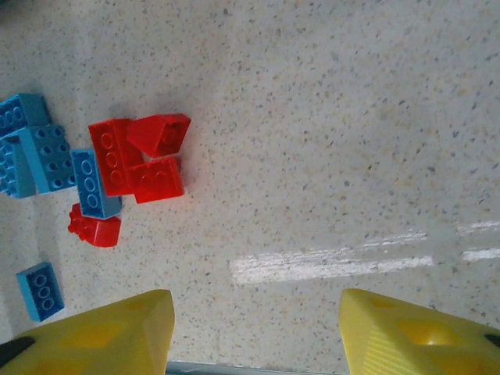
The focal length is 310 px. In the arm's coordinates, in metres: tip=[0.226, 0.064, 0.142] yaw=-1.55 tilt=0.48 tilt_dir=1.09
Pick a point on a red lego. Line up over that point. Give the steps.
Red lego: pixel (158, 134)
Where the gripper would land: (334, 198)
Offset right in the image ≈ -0.120 m
Offset up in the image ≈ 0.045 m
Image right, in the arm's axes = (cos(yaw), sin(yaw)) = (cos(-1.55), sin(-1.55)) = (0.021, -1.000)
Image up, in the arm's axes = (-sin(yaw), cos(yaw)) = (1.000, 0.021)
Move = offset right × image right + offset up × image up = -0.120 × (0.021, -1.000) + 0.045 × (1.000, 0.021) = (0.042, 0.121) m
Target = tip + move = (0.226, 0.064) + (0.042, 0.121) = (0.268, 0.185) m
Distance to move = √(0.042² + 0.121²) = 0.128 m
Lined up to begin with (within 0.02 m)? 0.128 ≥ 0.02, so no
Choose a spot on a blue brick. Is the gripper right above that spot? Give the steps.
Blue brick: pixel (37, 280)
Where the gripper would land: (334, 198)
Offset right in the image ≈ -0.347 m
Offset up in the image ≈ -0.134 m
Image right, in the arm's axes = (cos(yaw), sin(yaw)) = (cos(-1.55), sin(-1.55)) = (0.021, -1.000)
Image up, in the arm's axes = (-sin(yaw), cos(yaw)) = (1.000, 0.021)
Move = offset right × image right + offset up × image up = -0.347 × (0.021, -1.000) + (-0.134) × (1.000, 0.021) = (-0.141, 0.344) m
Target = tip + move = (0.226, 0.064) + (-0.141, 0.344) = (0.085, 0.408) m
Distance to move = √((-0.141)² + 0.344²) = 0.372 m
Lined up (within 0.02 m)? 0.372 ≥ 0.02, so no
